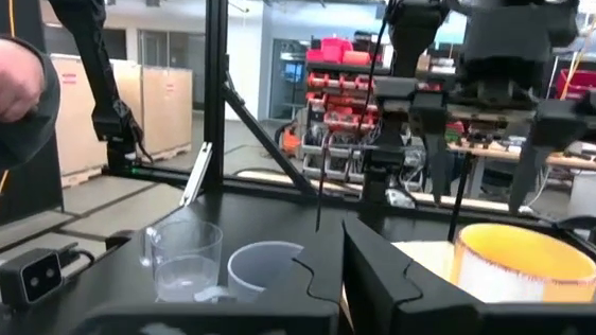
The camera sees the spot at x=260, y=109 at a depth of 463.7 cm.
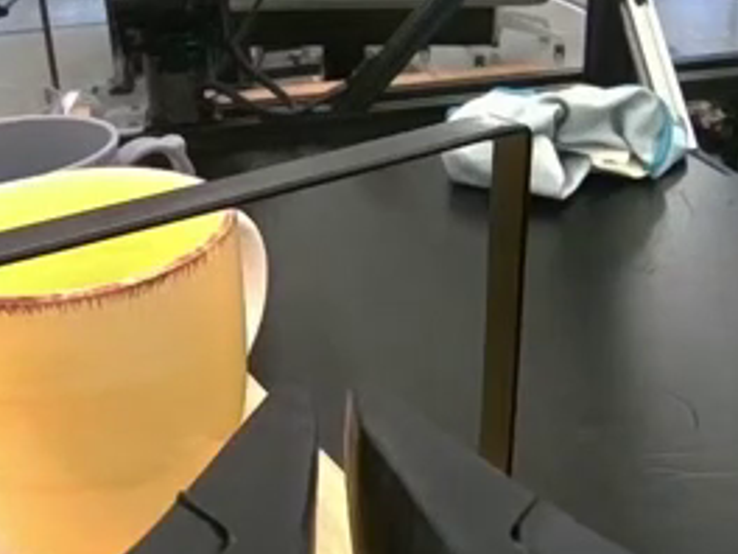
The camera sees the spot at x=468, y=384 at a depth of 42.6 cm.
